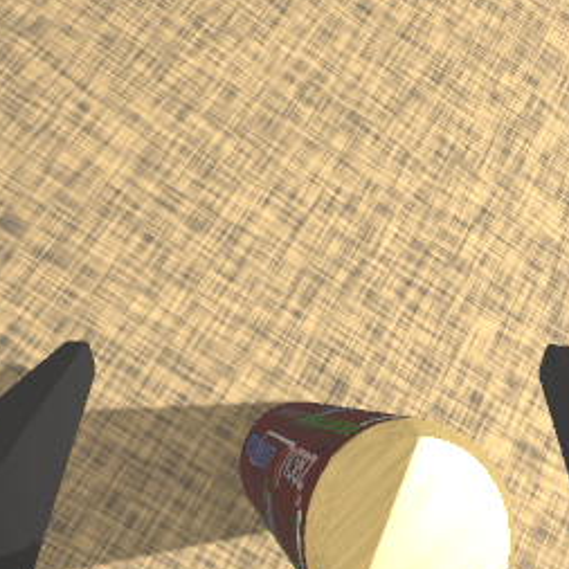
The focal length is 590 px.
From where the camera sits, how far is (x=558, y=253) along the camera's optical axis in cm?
30.9

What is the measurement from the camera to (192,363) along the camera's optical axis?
0.26m

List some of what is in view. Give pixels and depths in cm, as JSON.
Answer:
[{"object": "can", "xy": [381, 509], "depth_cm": 13.6}]

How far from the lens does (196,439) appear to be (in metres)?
0.26

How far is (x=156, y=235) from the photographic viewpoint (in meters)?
0.27

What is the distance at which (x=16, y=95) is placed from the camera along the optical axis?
26.8cm

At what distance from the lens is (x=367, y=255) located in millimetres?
288

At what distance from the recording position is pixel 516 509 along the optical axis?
0.926ft

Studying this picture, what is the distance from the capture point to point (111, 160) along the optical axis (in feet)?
0.89

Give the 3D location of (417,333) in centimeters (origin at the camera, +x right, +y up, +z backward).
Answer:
(6.5, -2.4, -28.7)

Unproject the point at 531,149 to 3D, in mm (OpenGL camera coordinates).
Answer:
(137, 75, -316)
